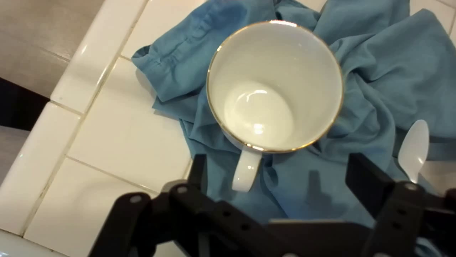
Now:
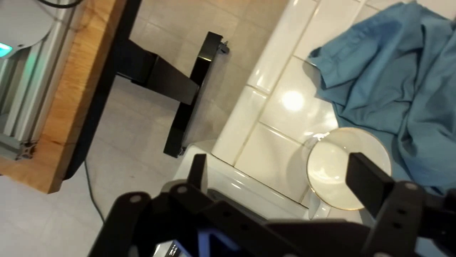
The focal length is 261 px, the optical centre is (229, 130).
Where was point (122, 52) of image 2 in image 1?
out of view
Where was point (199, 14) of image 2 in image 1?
hidden
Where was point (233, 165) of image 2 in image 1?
[21, 234]
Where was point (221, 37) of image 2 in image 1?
hidden
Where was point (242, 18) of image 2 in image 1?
hidden
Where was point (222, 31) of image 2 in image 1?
hidden
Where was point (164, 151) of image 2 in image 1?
hidden
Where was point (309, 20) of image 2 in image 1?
[143, 8]
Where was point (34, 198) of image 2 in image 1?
out of view
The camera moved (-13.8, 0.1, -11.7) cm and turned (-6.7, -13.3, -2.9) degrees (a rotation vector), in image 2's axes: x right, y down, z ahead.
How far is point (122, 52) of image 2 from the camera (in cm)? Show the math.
Match in image 1: out of view, so can't triangulate
Estimated depth ≈ 55.2 cm
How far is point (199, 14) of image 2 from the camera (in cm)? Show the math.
Match in image 1: hidden, so can't triangulate
Estimated depth ≈ 136.9 cm
